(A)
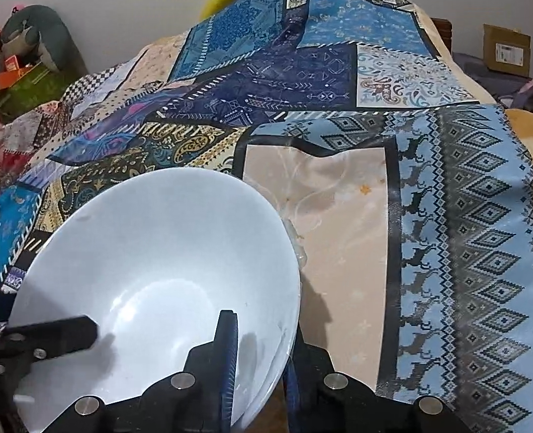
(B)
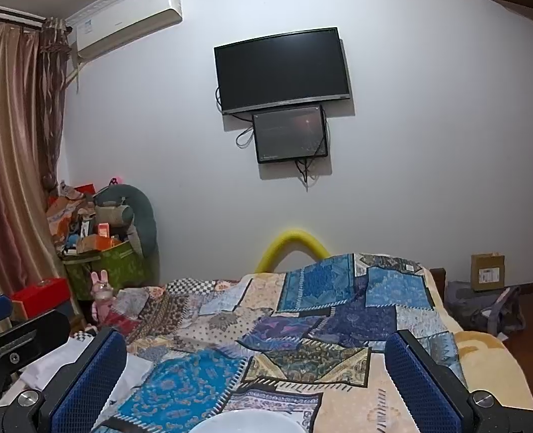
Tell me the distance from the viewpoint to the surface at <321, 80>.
158.3 cm
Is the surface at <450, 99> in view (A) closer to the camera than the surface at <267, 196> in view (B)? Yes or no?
yes
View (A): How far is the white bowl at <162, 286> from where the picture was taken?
16.1 cm
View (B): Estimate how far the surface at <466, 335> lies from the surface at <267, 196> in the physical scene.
143.6 cm
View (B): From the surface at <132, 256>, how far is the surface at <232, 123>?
101.9 cm
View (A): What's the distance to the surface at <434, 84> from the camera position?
28.2 cm
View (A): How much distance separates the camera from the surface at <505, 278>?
11.3 cm
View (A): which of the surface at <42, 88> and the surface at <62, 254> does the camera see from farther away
the surface at <42, 88>
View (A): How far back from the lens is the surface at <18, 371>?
8.7 cm
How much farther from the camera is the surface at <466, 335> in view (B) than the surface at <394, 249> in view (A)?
33.5 cm
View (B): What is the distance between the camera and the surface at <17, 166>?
146.4 cm
